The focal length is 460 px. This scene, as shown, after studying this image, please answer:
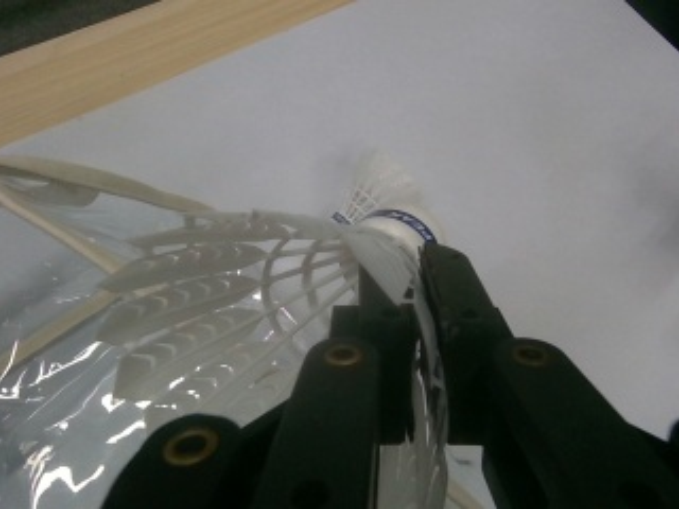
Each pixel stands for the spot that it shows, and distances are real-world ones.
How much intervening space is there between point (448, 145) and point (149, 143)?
0.260m

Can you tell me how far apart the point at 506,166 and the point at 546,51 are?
0.546 ft

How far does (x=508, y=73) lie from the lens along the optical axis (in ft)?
1.545

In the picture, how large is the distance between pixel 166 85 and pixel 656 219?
0.477 m

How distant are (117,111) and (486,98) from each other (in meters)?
0.339

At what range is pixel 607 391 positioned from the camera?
14.60 inches

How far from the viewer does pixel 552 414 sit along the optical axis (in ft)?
0.188

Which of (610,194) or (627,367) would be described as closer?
(627,367)

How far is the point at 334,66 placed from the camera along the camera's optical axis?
43.5 cm

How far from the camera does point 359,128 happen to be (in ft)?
1.370

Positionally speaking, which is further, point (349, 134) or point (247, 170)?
point (349, 134)

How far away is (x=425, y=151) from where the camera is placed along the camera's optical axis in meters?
0.421

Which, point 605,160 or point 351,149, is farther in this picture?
point 605,160

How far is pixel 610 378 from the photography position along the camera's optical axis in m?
0.375

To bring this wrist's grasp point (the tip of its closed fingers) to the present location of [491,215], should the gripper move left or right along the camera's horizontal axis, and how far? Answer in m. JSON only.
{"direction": "right", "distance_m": 0.121}

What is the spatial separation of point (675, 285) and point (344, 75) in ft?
1.220

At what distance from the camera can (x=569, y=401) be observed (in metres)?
0.060

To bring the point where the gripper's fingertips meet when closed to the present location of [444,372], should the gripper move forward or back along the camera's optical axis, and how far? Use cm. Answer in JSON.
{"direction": "back", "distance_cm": 3.4}

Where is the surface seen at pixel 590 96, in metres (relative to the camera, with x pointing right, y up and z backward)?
(0.272, 0.171, -0.480)

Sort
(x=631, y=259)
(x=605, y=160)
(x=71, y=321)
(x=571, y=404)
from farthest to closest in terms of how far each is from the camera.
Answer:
(x=605, y=160)
(x=631, y=259)
(x=71, y=321)
(x=571, y=404)

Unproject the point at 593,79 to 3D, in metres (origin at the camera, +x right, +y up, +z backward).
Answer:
(0.279, 0.193, -0.489)

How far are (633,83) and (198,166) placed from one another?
18.74 inches

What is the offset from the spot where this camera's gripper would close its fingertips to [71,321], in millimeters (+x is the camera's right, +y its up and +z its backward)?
(-199, -38, -211)

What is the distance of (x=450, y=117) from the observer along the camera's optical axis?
43.9 cm

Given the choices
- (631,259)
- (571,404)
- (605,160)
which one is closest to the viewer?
(571,404)

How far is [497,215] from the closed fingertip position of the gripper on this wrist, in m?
0.327

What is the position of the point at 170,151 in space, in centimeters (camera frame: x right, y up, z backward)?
(-13.6, 8.3, -38.0)
